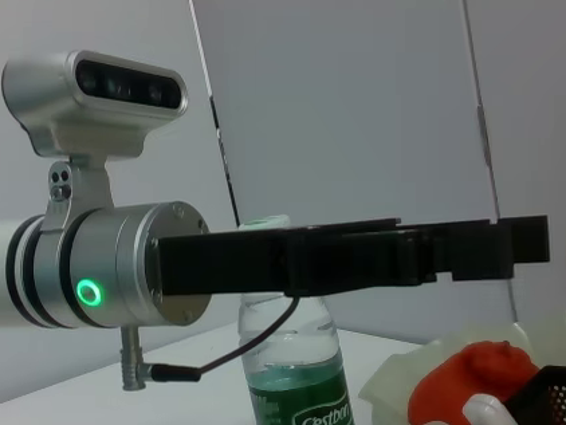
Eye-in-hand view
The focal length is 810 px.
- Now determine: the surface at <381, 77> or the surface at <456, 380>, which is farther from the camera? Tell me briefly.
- I'd go with the surface at <381, 77>.
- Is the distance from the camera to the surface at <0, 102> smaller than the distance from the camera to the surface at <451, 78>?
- Nope.
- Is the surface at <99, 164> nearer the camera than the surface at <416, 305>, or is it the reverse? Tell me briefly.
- The surface at <99, 164> is closer to the camera.
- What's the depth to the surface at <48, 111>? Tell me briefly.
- 37.7 cm from the camera.
